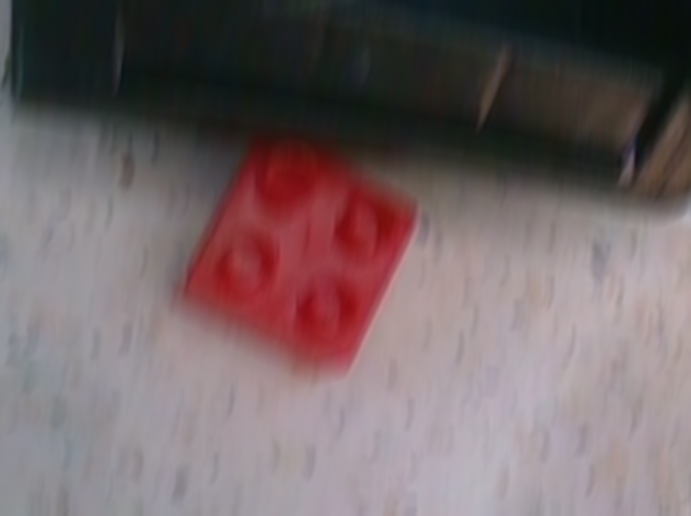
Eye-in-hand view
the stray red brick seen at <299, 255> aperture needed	3.2cm
